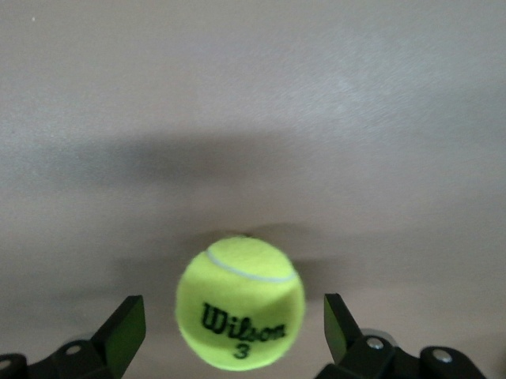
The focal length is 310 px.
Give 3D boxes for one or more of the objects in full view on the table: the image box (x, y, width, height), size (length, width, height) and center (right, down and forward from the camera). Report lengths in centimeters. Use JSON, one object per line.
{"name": "yellow tennis ball", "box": [176, 236, 129, 135], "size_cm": [6.2, 5.4, 6.2], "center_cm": [-0.6, 5.4, 16.7]}

